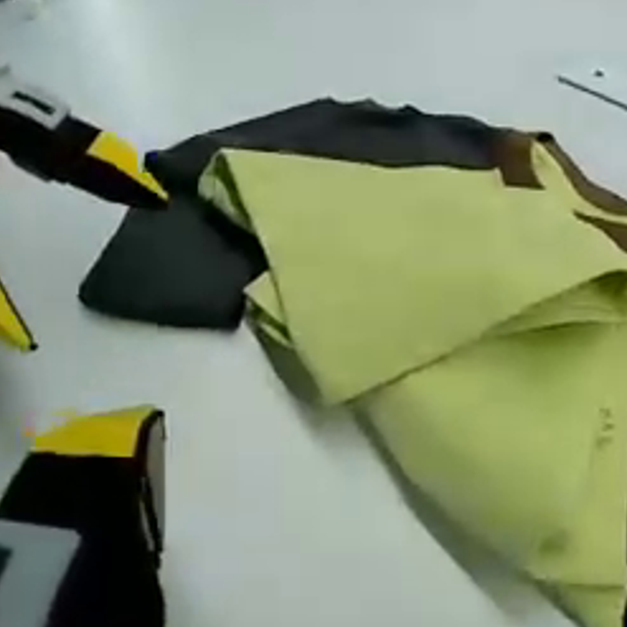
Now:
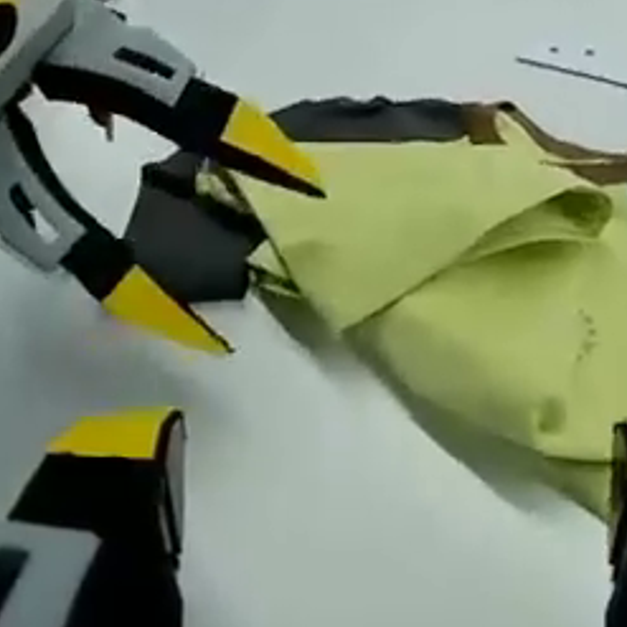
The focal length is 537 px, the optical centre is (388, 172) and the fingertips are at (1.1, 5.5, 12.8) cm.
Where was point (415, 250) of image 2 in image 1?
[429, 317]
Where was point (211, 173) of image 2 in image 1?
[215, 176]
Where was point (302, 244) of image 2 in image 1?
[302, 287]
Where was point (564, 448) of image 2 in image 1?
[565, 570]
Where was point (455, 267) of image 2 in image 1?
[473, 345]
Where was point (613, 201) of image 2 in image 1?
out of view
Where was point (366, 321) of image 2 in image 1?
[366, 394]
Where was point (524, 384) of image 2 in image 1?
[531, 491]
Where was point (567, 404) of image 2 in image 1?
[574, 520]
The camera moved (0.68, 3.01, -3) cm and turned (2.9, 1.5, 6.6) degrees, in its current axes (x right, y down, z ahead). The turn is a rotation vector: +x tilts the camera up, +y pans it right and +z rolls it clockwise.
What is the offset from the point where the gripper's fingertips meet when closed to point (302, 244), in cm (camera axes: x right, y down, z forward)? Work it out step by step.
Same point in image 1: (302, 287)
Lens distortion: small
Corrected for the turn = (302, 287) rotated by (-2.9, -1.5, -6.6) degrees = (302, 326)
Parallax in y = 326 − 244 = 82 px
Pixels from centre = 326 − 172 = 154 px
Depth = (focal length × move down − pixels from centre × move ahead) ÷ parallax = (537 × 3.01 − 154 × (-3)) ÷ 82 = (1616.37 − (-462)) ÷ 82 = 2078.37 ÷ 82 = 25.3 cm
Right of the camera = (x − centre x) × depth ÷ focal length = (302 − 388) × 25.3 ÷ 537 = -4.1 cm
Down from the camera = (y − centre y) × depth ÷ focal length = (244 − 172) × 25.3 ÷ 537 = 3.4 cm
Offset = (right, down, depth) − fingertips = (-4.1, 3.4, 25.3) − (1.1, 5.5, 12.8) = (-5.2, -2.1, 12.5) cm
If I closed now, would that point be between the fingertips? no
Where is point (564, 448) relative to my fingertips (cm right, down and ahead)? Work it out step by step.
Same point in image 1: (565, 570)
Lens distortion: too large to triangulate
Depth by eye ≈ 14.7 cm
Right of the camera ≈ 5.5 cm
Down from the camera ≈ 8.7 cm
Offset = (right, down, depth) − fingertips = (5.5, 8.7, 14.7) − (1.1, 5.5, 12.8) = (4.4, 3.2, 1.9) cm
If I closed now, would that point be between the fingertips? no
